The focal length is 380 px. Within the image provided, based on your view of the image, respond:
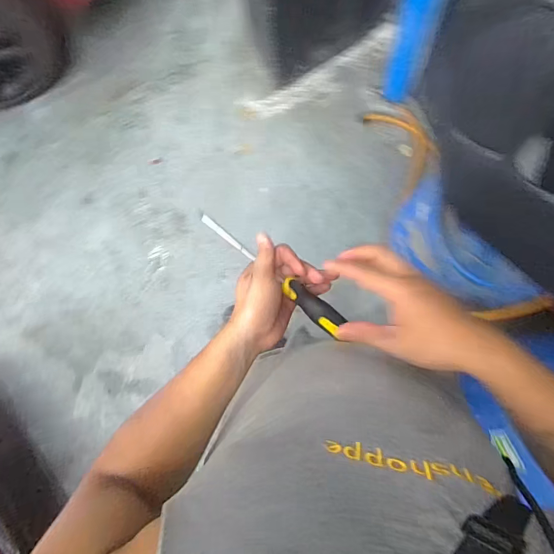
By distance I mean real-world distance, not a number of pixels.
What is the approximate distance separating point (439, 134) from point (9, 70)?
5.229 ft

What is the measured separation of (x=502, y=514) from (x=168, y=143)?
1594mm

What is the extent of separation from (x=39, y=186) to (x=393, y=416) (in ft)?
5.75

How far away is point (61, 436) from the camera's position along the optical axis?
1607 mm

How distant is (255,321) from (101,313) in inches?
50.23

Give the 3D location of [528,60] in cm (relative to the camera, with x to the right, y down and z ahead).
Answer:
(41.9, -36.1, 63.8)

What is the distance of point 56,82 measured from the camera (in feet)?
5.05

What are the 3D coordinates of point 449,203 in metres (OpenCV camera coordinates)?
(0.379, -0.161, 0.841)

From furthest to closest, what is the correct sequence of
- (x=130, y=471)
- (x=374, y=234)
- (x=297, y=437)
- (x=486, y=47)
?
(x=374, y=234)
(x=486, y=47)
(x=130, y=471)
(x=297, y=437)

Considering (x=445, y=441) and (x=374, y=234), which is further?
(x=374, y=234)

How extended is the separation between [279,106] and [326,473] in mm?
1443

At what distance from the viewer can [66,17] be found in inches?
55.75

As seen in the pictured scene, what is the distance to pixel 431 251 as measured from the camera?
36.07 inches

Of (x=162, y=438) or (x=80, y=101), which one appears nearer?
(x=162, y=438)

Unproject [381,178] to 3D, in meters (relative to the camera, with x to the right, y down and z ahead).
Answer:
(0.387, -0.367, 1.419)

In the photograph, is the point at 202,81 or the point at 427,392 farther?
the point at 202,81

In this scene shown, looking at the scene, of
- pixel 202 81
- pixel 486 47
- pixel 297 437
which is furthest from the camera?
pixel 202 81

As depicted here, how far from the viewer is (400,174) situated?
55.69 inches

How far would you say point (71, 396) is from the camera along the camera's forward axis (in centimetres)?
158.5

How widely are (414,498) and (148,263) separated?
4.566 ft

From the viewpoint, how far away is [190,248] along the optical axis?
1517 millimetres

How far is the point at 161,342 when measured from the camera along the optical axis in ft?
5.07

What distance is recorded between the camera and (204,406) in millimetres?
441
